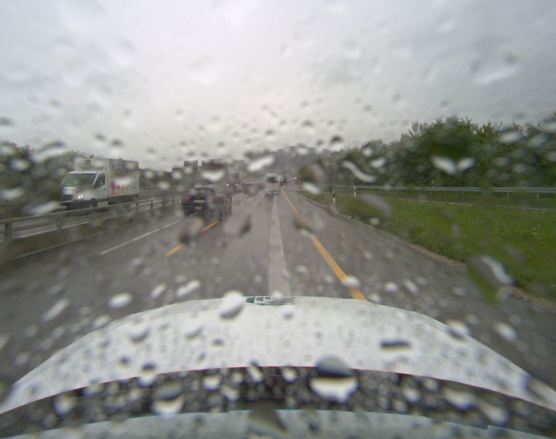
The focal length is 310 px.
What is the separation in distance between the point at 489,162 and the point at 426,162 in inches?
511

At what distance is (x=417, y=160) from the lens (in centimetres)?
3594

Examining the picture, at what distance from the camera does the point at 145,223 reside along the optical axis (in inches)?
527

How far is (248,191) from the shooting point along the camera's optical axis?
4191cm

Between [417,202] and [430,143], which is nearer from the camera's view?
[417,202]

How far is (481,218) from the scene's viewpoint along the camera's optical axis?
11.4 m

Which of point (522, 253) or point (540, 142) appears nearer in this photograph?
point (522, 253)

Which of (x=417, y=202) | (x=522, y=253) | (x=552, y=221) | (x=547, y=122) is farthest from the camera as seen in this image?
(x=547, y=122)

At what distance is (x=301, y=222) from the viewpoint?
1144 centimetres

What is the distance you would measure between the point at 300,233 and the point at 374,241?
2.17 metres

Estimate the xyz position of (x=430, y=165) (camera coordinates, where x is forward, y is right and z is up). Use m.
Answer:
(34.95, 17.24, 6.13)

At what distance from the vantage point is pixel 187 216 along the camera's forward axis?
41.7 feet

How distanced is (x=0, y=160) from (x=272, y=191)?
125ft

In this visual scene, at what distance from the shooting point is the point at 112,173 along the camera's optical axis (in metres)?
17.4

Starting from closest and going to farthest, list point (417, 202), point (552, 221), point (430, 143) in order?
1. point (552, 221)
2. point (417, 202)
3. point (430, 143)

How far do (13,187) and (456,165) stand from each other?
57.4 m

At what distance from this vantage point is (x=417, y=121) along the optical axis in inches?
1781

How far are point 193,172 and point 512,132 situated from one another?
2782cm

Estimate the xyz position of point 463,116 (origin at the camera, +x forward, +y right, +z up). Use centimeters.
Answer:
(2996, 1833, 1007)

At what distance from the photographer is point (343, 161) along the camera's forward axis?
61.3 m

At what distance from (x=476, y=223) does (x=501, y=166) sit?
19895 millimetres

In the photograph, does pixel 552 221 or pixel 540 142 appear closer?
pixel 552 221

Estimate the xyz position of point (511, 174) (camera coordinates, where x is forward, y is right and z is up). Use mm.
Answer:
(24774, 18499, 3634)
